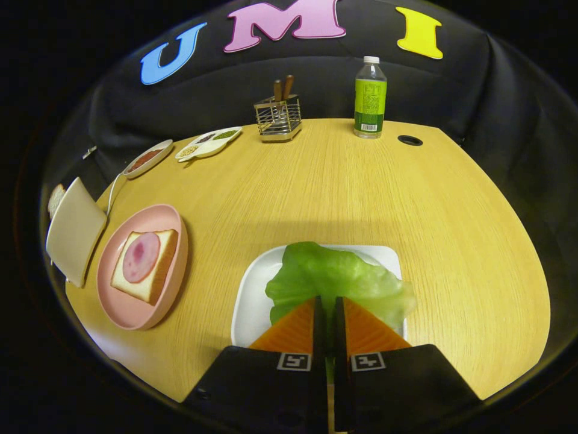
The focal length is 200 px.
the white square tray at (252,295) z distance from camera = 162 mm.
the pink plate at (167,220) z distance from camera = 250 mm.
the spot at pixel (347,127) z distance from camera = 416 mm.
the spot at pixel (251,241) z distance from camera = 214 mm.
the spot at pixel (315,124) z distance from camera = 456 mm.
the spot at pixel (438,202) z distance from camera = 202 mm.
